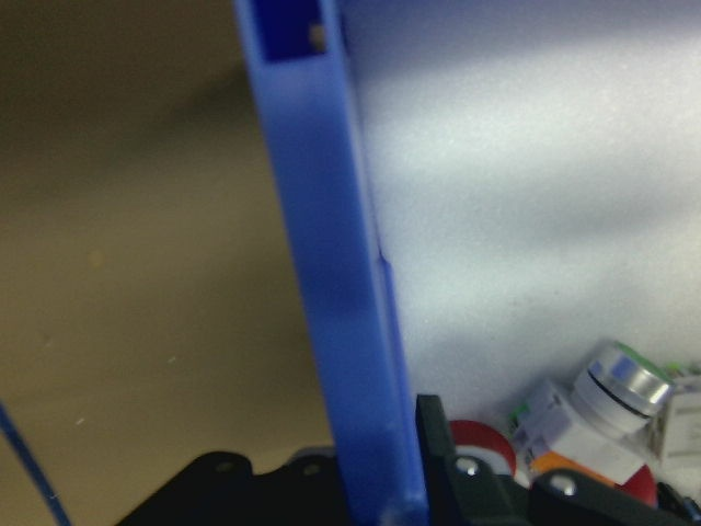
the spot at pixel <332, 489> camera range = 0.111 m.
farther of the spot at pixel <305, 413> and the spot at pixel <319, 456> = The spot at pixel <305, 413>.
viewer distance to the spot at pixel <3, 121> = 0.223 m.
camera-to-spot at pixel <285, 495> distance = 0.103 m.
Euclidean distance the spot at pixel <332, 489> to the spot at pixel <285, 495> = 0.012 m.
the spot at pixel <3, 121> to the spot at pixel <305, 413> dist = 0.206 m.
